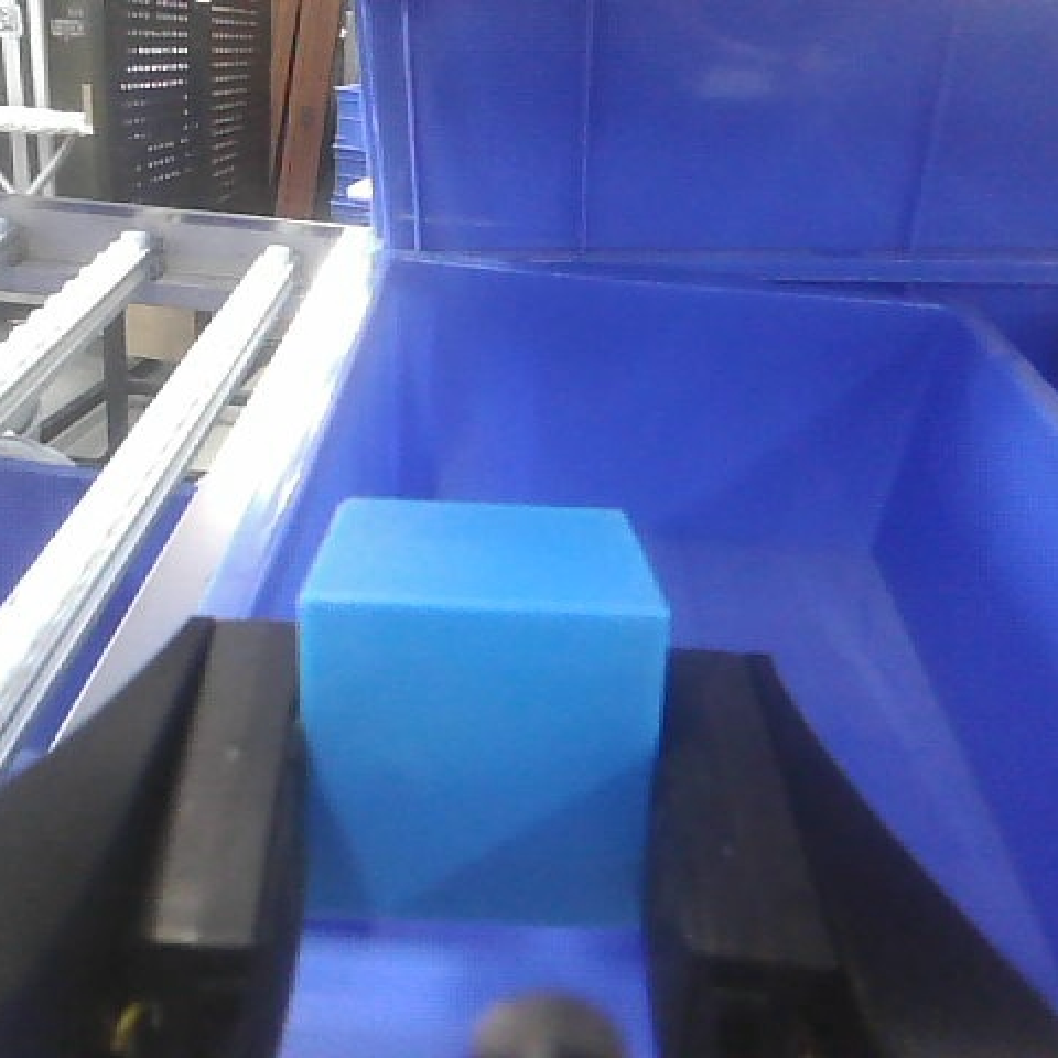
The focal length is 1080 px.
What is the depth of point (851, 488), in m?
0.67
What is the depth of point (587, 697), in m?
0.10
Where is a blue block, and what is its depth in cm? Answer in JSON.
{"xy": [483, 640], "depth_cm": 10.0}
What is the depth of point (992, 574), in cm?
52.9
